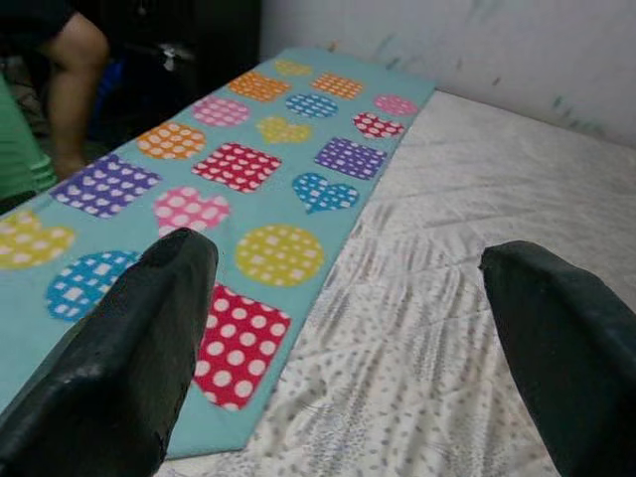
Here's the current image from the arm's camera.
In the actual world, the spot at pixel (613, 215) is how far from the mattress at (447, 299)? Straight line: 519 millimetres.
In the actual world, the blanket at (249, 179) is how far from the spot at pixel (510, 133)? Straight line: 745 millimetres.
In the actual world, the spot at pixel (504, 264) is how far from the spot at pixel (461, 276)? Straight line: 576 millimetres.
